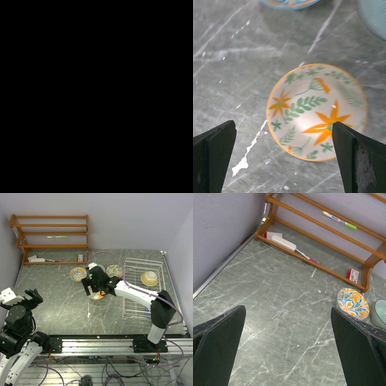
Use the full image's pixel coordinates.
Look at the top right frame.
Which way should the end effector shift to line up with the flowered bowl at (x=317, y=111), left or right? That's right.
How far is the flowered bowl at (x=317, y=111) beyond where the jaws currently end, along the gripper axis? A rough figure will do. I'd say 7 cm.
